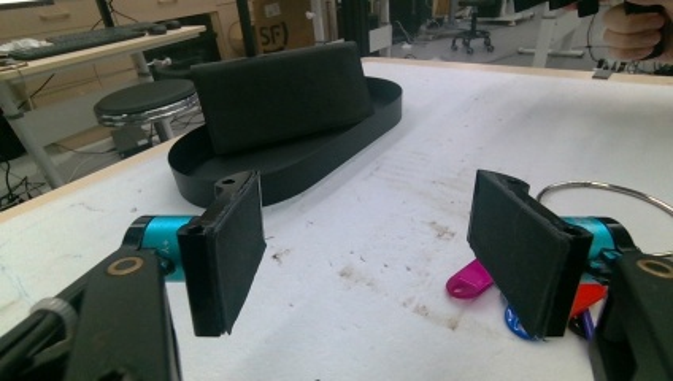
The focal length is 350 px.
Which of these two is further from the camera: the tags located at (470, 280), the spot at pixel (72, 216)? Answer in a sentence. Given the tags located at (470, 280) and the spot at pixel (72, 216), the farther one from the lens is the spot at pixel (72, 216).
Work out how far the spot at pixel (224, 121) is from the camera's viewpoint. Measure in millimeters. Roughly is fine. Answer in a sentence. The estimated depth of the spot at pixel (224, 121) from the camera is 360 mm.
Figure out the depth difference between the spot at pixel (237, 42) and the closer spot at pixel (191, 148)
Measure in millimeters. Roughly is fine. Answer in a sentence. With the spot at pixel (191, 148) set to zero depth, the spot at pixel (237, 42) sits at 2177 mm.
Depth check: is the spot at pixel (84, 42) in front of the spot at pixel (584, 27) from the camera's point of view? True or false? true
How far away does the spot at pixel (78, 300) sit from the point where this was shot? Measure in millimeters. Roughly is fine. Answer in a sentence. Along the camera's viewing axis, the spot at pixel (78, 300) is 61 mm out.
